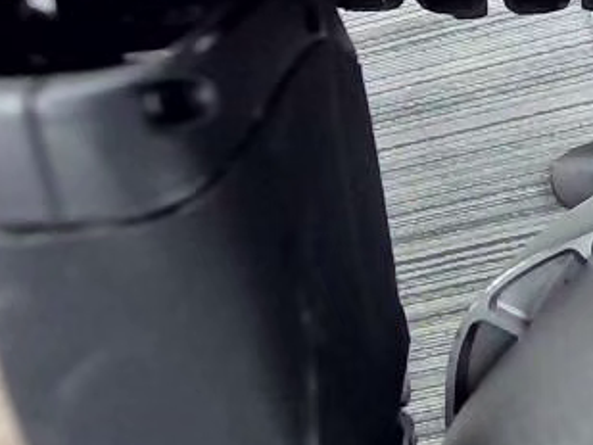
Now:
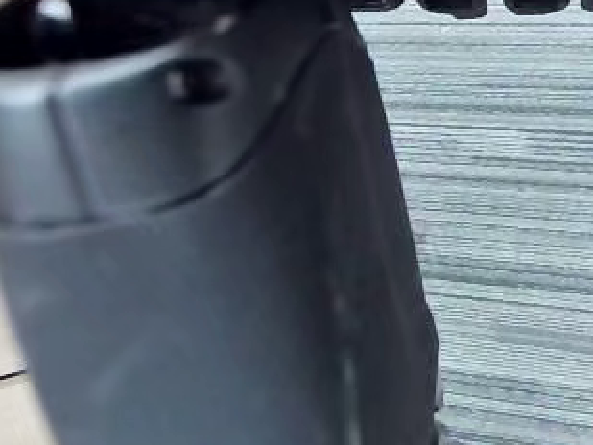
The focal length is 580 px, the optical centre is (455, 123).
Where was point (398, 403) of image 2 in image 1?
on the gripper
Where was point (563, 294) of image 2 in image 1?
hidden
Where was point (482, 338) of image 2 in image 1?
out of view
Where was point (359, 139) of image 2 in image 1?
on the gripper
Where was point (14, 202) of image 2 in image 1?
on the gripper
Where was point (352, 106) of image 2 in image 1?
on the gripper
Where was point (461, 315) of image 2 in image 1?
out of view
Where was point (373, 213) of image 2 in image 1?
on the gripper
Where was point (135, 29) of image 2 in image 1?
on the gripper
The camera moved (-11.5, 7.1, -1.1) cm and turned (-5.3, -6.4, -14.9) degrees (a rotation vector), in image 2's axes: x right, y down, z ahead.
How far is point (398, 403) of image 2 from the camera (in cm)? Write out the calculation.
In image 1: it moves with the camera, so can't triangulate
Depth: about 6.4 cm
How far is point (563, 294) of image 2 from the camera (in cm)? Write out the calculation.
In image 1: hidden, so can't triangulate
Depth: about 62.9 cm
